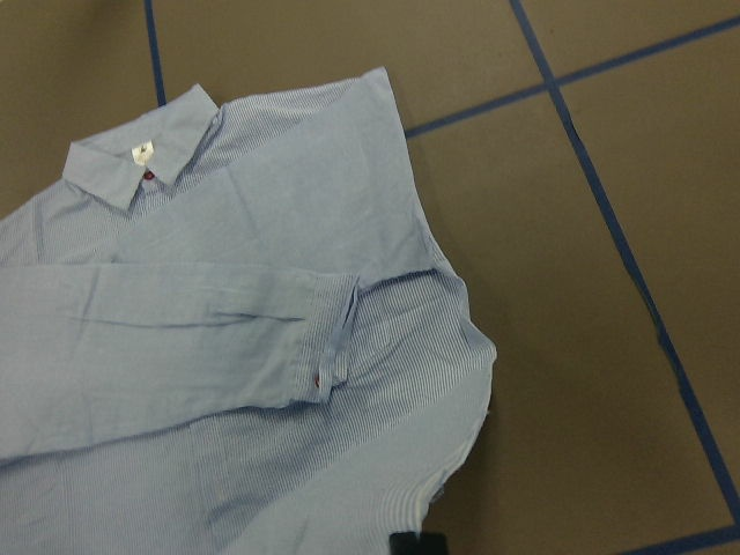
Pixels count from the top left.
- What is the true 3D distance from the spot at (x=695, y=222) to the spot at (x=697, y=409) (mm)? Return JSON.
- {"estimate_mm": 155}
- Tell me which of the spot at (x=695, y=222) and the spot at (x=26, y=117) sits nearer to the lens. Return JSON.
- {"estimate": "spot at (x=695, y=222)"}
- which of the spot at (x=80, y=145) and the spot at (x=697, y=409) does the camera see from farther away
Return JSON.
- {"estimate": "spot at (x=80, y=145)"}
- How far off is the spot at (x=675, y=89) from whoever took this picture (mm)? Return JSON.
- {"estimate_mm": 487}
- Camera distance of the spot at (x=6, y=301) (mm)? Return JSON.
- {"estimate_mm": 565}
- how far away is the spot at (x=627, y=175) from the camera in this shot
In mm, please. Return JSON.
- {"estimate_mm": 473}
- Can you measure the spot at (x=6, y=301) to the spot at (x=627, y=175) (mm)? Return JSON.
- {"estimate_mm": 631}
